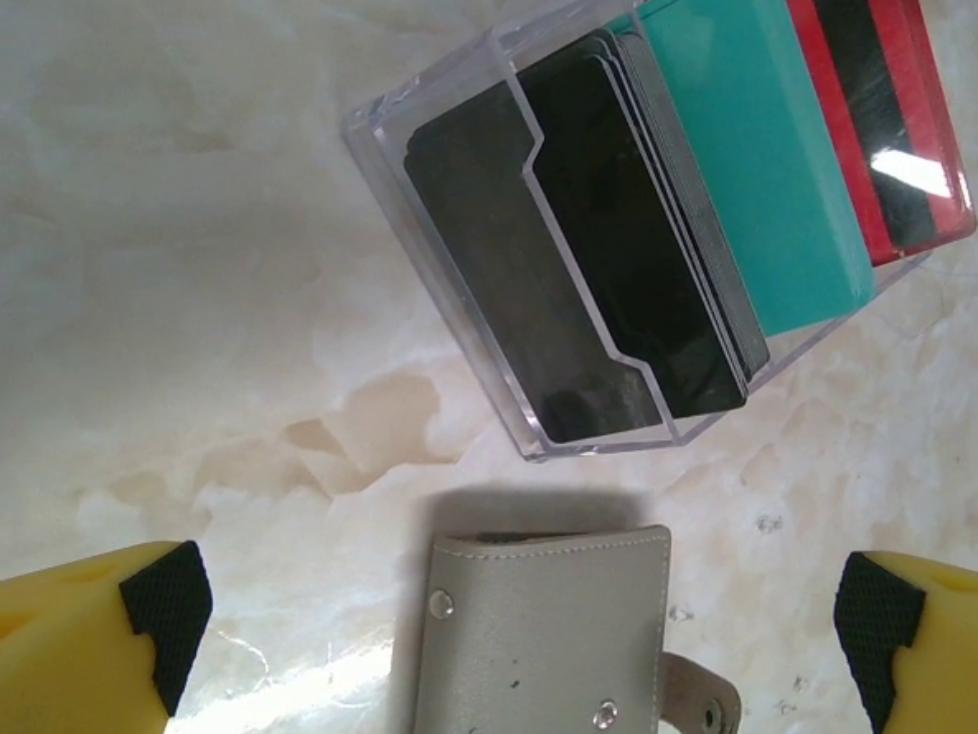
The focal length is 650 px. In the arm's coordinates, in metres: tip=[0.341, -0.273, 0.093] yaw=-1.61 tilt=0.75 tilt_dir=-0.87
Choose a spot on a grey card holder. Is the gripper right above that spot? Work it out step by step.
Grey card holder: at (545, 625)
Where the gripper would land: (339, 488)
Gap right in the picture ≈ 0.049 m
Gap up in the picture ≈ -0.038 m
Picture right, in the arm's axes = (cos(yaw), sin(yaw)) = (cos(-1.61), sin(-1.61)) = (-0.039, -0.999)
Picture up, in the arm's axes = (-sin(yaw), cos(yaw)) = (0.999, -0.039)
Move = gap right × picture right + gap up × picture up = 0.049 × (-0.039, -0.999) + (-0.038) × (0.999, -0.039) = (-0.040, -0.047) m
New position = tip + move = (0.341, -0.273) + (-0.040, -0.047) = (0.301, -0.320) m
Distance to move = √((-0.040)² + (-0.047)²) = 0.062 m
Lined up (within 0.02 m)? 0.062 ≥ 0.02, so no
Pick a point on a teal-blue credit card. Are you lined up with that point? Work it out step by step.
Teal-blue credit card: at (719, 32)
Where the gripper would land: (339, 488)
Gap right in the picture ≈ 0.064 m
Gap up in the picture ≈ 0.106 m
Picture right, in the arm's axes = (cos(yaw), sin(yaw)) = (cos(-1.61), sin(-1.61)) = (-0.039, -0.999)
Picture up, in the arm's axes = (-sin(yaw), cos(yaw)) = (0.999, -0.039)
Move = gap right × picture right + gap up × picture up = 0.064 × (-0.039, -0.999) + 0.106 × (0.999, -0.039) = (0.103, -0.068) m
New position = tip + move = (0.341, -0.273) + (0.103, -0.068) = (0.444, -0.341) m
Distance to move = √(0.103² + (-0.068)²) = 0.123 m
Lined up (within 0.02 m)? 0.123 ≥ 0.02, so no
